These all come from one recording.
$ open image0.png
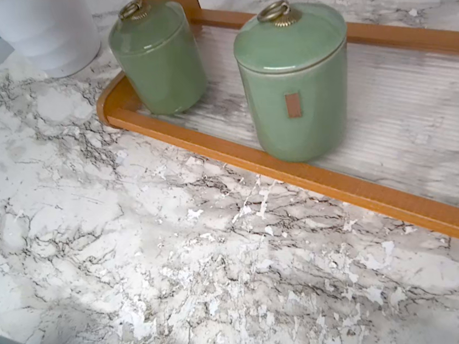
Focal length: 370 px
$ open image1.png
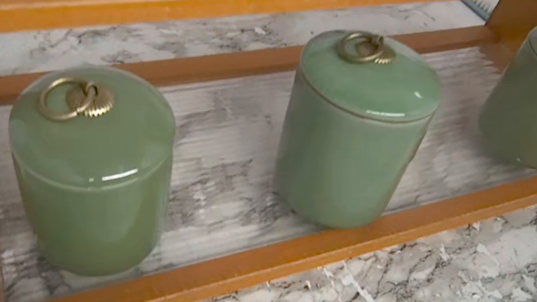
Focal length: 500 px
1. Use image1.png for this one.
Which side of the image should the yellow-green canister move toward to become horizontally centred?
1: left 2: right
2
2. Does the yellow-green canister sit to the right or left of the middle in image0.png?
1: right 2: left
2
